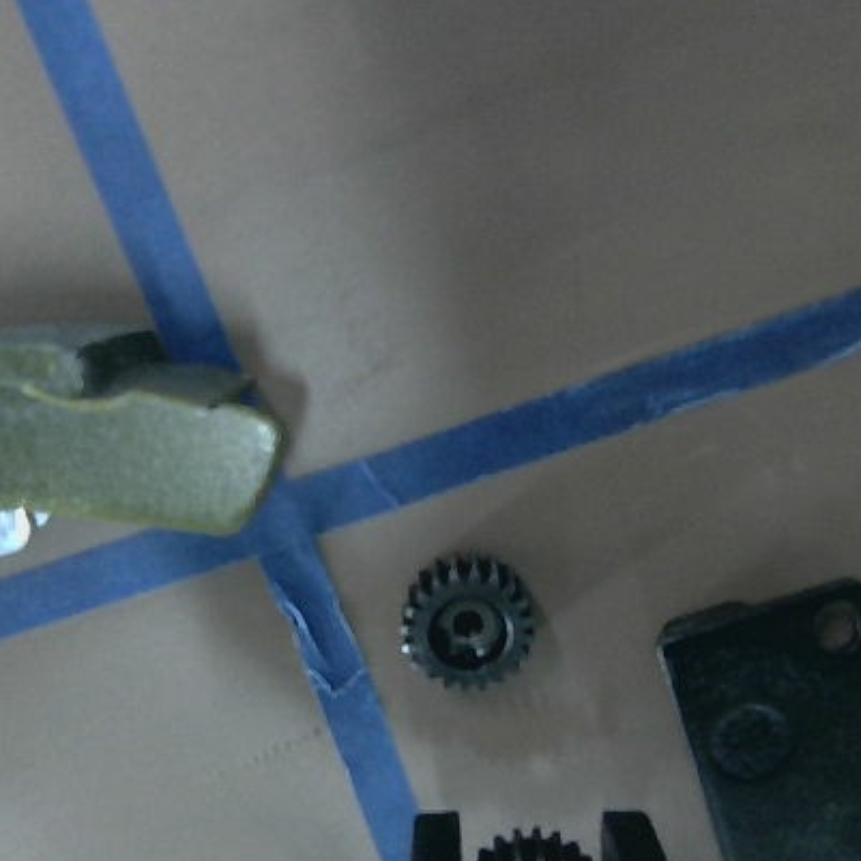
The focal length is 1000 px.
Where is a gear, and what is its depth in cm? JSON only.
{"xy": [469, 625], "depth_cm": 16.6}
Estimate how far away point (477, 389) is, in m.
0.16
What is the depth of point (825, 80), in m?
0.15
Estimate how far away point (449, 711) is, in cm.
17.6
